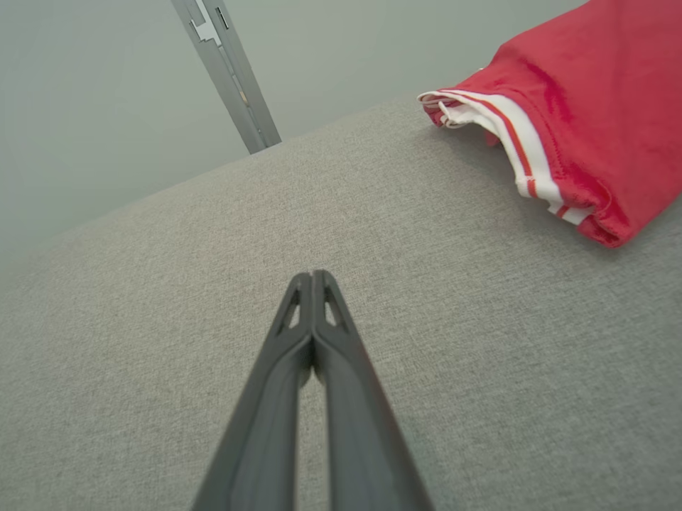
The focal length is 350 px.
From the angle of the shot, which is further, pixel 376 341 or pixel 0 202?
pixel 0 202

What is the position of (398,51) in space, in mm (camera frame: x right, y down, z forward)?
(109, -392, 682)

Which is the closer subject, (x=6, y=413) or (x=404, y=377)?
(x=404, y=377)

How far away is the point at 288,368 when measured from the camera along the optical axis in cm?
7.1

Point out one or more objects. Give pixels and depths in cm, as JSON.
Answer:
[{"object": "red garment", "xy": [612, 106], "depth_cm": 19.6}]

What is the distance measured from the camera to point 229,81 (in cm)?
64.8

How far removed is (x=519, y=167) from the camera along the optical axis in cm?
20.3

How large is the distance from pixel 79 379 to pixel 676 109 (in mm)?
386

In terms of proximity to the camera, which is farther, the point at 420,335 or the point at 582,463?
the point at 420,335

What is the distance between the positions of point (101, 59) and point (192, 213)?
48.1cm

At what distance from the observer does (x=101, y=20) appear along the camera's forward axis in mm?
539

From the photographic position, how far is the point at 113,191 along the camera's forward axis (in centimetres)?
72.4

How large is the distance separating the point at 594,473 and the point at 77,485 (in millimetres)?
242

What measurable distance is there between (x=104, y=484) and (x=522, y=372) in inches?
8.44

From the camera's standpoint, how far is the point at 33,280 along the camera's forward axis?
34.1cm

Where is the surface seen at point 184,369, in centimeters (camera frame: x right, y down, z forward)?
(-9.4, 6.9, 20.1)

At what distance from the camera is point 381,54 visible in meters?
0.679

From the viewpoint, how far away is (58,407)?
0.678ft
